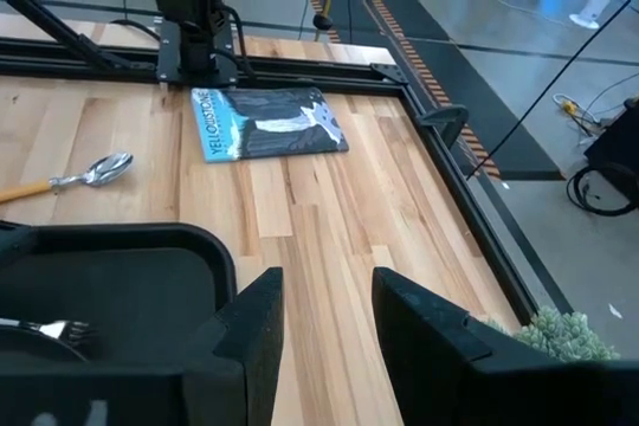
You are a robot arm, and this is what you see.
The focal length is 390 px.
L/R offset to the spoon at pixel 105,170 from the tips?
1. 9.6 inches right
2. 9.6 inches left
2
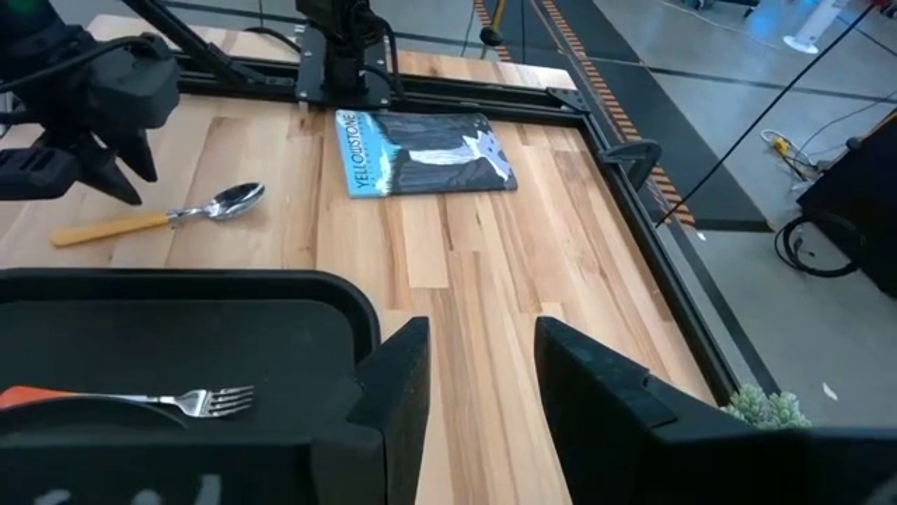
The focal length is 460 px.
L/R offset to the spoon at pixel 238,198 from the tips?
1. 9.0 inches right
2. 9.0 inches left
2
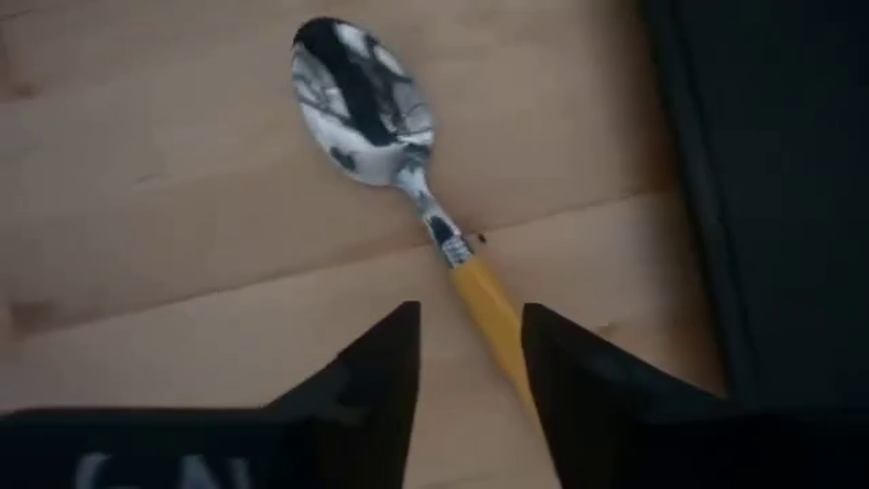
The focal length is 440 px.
L/R offset to the spoon from the tips?
1. 1.4 inches left
2. 1.4 inches right
1
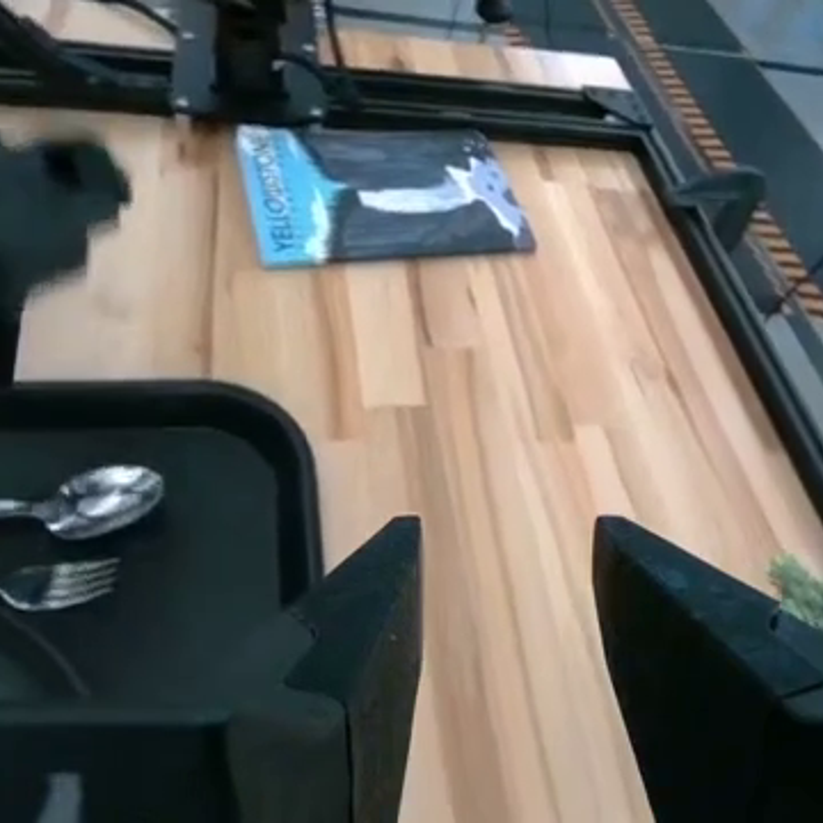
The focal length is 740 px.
L/R offset to the spoon from the tips?
1. 7.4 inches left
2. 7.4 inches right
1
